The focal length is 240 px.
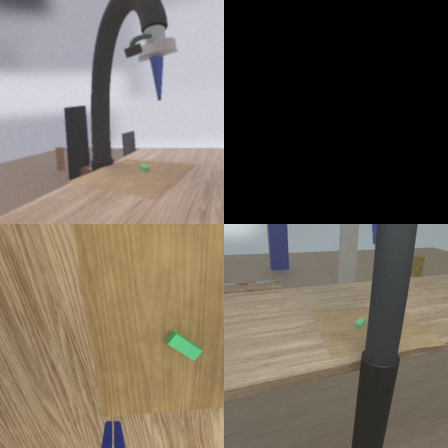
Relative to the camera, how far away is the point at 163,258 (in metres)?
0.31

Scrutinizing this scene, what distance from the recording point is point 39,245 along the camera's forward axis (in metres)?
0.31

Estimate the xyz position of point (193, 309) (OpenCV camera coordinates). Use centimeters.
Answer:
(11.5, -3.8, 34.0)

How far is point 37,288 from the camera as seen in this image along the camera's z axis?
1.076ft

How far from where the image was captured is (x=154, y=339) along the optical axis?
358mm

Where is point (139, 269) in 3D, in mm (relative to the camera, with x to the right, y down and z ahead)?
(36, -88, 318)

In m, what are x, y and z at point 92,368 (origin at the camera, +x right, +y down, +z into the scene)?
(-0.030, 0.052, 0.379)

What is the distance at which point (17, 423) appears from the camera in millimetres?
423

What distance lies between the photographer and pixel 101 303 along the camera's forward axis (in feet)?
1.10

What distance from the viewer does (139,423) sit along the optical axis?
1.391 ft

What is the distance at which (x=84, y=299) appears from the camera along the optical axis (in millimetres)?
334

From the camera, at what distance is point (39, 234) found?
302mm
